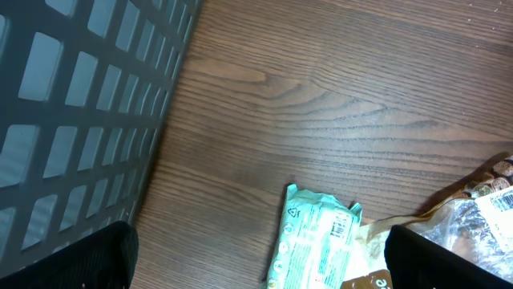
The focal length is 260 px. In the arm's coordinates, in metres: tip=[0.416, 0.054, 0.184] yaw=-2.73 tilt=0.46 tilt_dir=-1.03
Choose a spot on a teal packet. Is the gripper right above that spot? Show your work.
Teal packet: at (319, 225)
Spot straight below the gripper: (267, 176)
Offset right in the picture ≈ 0.052 m
Offset up in the picture ≈ -0.045 m
Picture right, in the arm's axes = (cos(yaw), sin(yaw)) = (cos(-2.73), sin(-2.73)) = (-0.916, -0.400)
Picture up, in the arm's axes = (-sin(yaw), cos(yaw)) = (0.400, -0.916)
Move = offset right × picture right + offset up × picture up = 0.052 × (-0.916, -0.400) + (-0.045) × (0.400, -0.916) = (-0.066, 0.020) m
Goal = tip + move = (0.416, 0.054) + (-0.066, 0.020) = (0.350, 0.074) m
Length of the move = √((-0.066)² + 0.020²) = 0.069 m
Lined up (within 0.02 m)? 0.069 ≥ 0.02, so no
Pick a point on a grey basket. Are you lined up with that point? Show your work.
Grey basket: at (93, 52)
Spot straight below the gripper: (267, 176)
Offset right in the picture ≈ -0.084 m
Offset up in the picture ≈ 0.080 m
Picture right, in the arm's axes = (cos(yaw), sin(yaw)) = (cos(-2.73), sin(-2.73)) = (-0.916, -0.400)
Picture up, in the arm's axes = (-sin(yaw), cos(yaw)) = (0.400, -0.916)
Move = offset right × picture right + offset up × picture up = -0.084 × (-0.916, -0.400) + 0.080 × (0.400, -0.916) = (0.109, -0.040) m
Goal = tip + move = (0.416, 0.054) + (0.109, -0.040) = (0.525, 0.014) m
Length of the move = √(0.109² + (-0.040)²) = 0.116 m
Lined up (within 0.02 m)? 0.116 ≥ 0.02, so no
